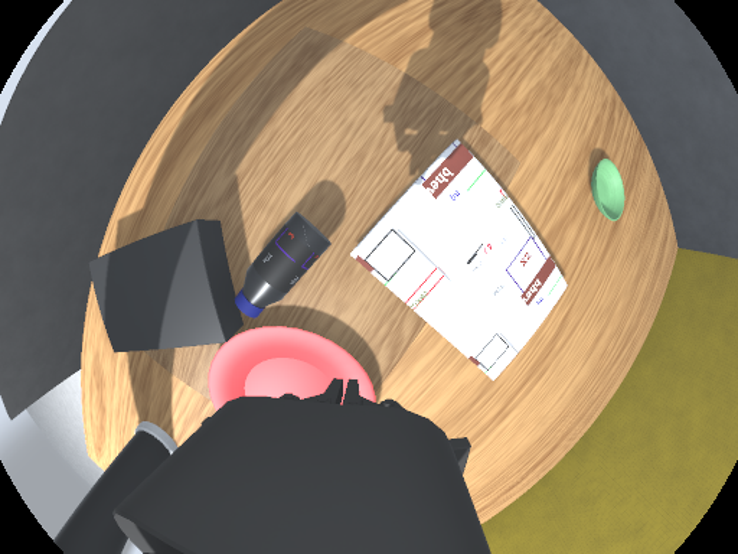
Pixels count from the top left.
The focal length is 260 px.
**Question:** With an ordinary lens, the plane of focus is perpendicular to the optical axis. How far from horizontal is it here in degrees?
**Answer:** 12

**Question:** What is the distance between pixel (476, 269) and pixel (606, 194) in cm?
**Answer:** 30.6

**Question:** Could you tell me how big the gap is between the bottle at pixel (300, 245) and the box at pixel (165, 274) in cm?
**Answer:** 1.1

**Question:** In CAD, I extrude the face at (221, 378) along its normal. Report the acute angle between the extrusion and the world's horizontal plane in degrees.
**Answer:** 70

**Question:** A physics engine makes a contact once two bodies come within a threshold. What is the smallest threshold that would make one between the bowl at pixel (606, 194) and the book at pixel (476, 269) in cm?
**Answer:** 12.8

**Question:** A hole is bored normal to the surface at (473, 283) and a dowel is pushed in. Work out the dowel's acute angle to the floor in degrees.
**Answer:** 90

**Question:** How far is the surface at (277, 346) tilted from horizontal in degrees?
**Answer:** 20

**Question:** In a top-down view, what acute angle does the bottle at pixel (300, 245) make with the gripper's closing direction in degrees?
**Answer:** 46

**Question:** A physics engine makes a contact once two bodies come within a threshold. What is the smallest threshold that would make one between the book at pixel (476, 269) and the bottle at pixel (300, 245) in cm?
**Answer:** 2.2

